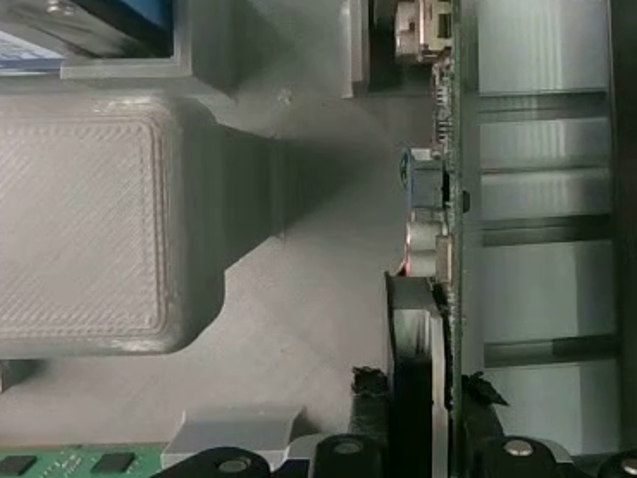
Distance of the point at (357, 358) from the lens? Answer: It's 22.1 cm away.
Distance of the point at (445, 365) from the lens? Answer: It's 13.6 cm away.
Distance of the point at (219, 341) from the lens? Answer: It's 22.3 cm away.
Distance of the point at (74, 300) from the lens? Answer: It's 7.7 cm away.
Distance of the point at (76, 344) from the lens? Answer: It's 7.8 cm away.
